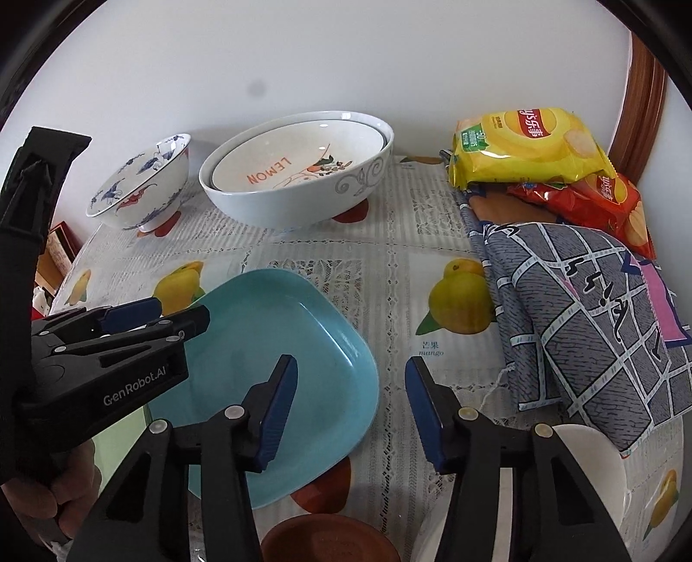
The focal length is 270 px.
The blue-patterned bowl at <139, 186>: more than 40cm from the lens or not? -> No.
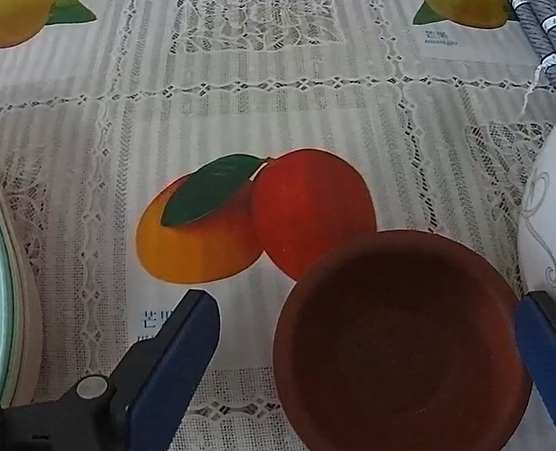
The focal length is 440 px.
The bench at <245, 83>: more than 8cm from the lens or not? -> Yes.
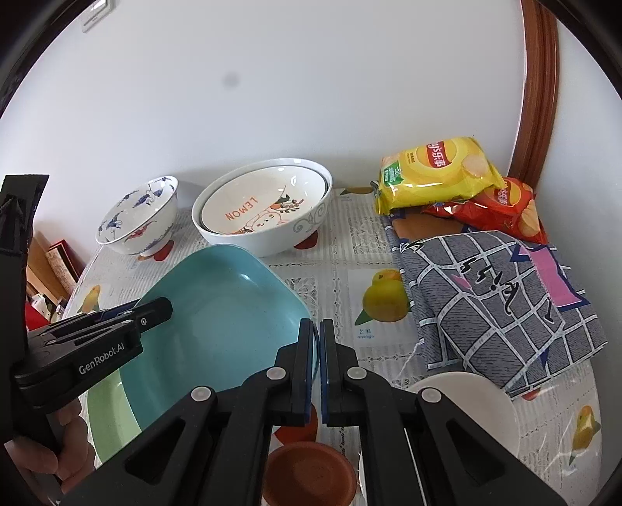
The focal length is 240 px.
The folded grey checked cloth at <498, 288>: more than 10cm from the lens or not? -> Yes.
